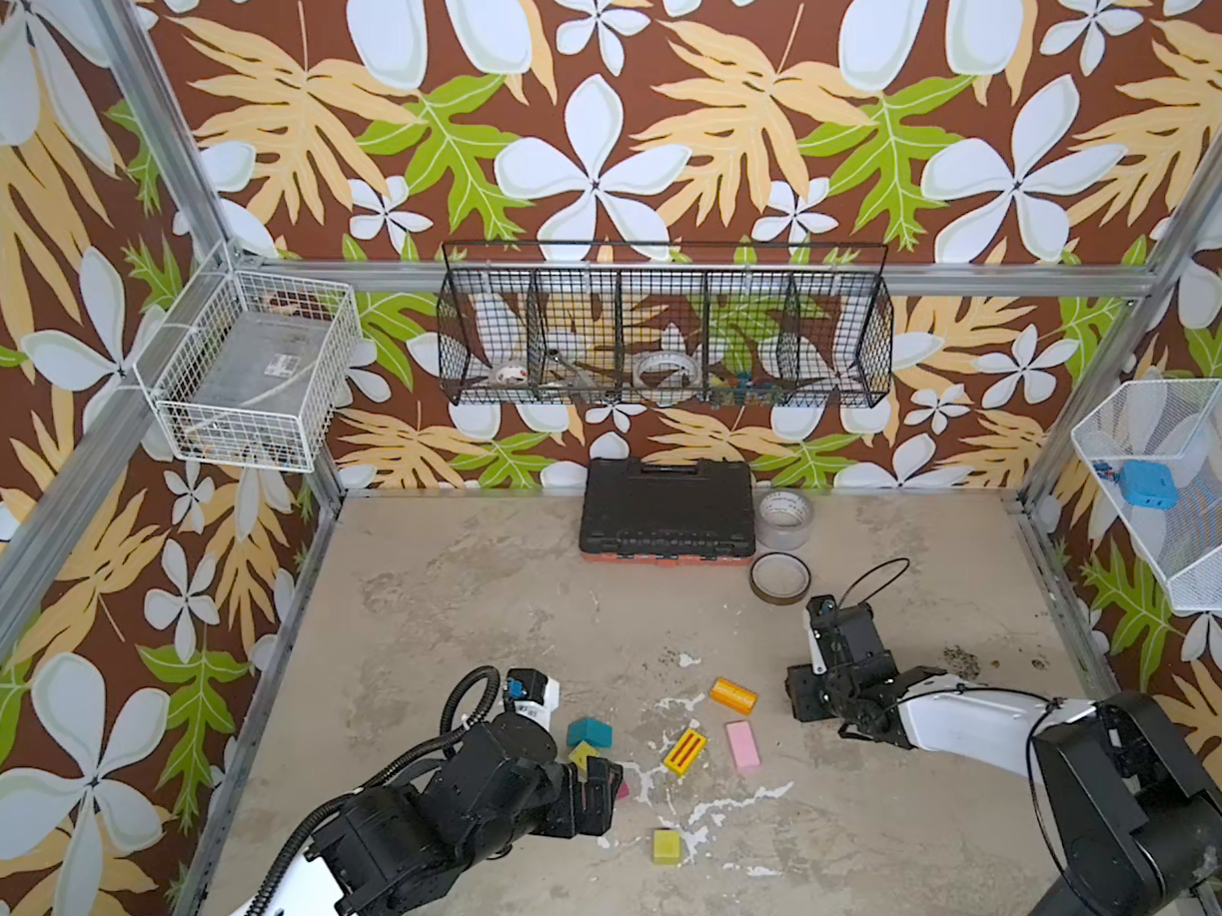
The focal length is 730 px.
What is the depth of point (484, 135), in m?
0.826
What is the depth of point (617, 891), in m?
0.839
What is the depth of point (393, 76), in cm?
78.5
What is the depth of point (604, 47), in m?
0.764
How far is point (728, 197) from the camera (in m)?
0.879
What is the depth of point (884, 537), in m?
1.175
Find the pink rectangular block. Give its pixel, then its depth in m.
(745, 754), 0.935 m
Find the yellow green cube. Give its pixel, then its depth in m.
(667, 849), 0.835 m
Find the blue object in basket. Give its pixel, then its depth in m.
(1150, 484), 0.876 m
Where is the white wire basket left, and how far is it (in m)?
(250, 368), 0.874 m
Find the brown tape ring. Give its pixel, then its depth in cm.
(777, 576), 111.4 cm
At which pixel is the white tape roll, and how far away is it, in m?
(665, 371), 1.008 m
